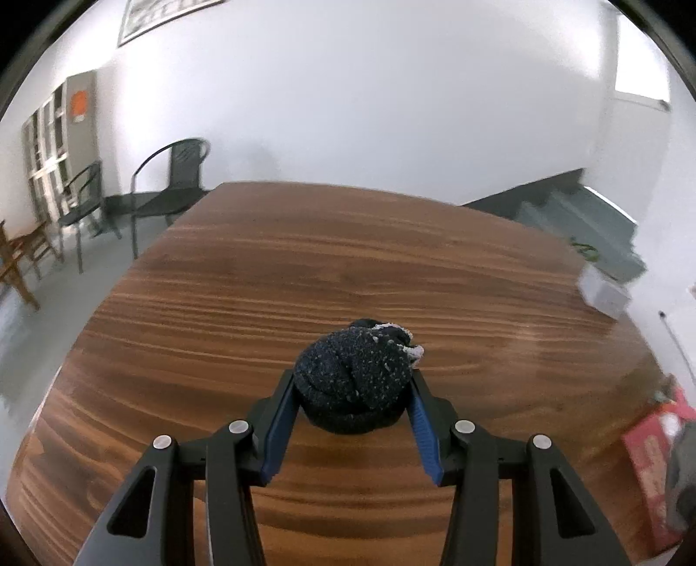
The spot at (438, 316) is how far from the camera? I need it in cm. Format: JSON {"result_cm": 27.8}
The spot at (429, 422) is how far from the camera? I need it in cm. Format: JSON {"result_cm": 7.8}
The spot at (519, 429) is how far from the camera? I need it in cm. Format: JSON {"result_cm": 18.3}
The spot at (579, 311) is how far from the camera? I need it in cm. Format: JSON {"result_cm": 33.4}
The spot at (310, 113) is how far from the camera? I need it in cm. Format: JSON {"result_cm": 134.3}
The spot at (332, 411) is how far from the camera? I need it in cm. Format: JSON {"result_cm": 9.6}
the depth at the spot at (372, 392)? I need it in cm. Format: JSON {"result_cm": 9.6}
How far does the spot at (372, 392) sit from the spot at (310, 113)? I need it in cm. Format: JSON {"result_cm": 177.8}
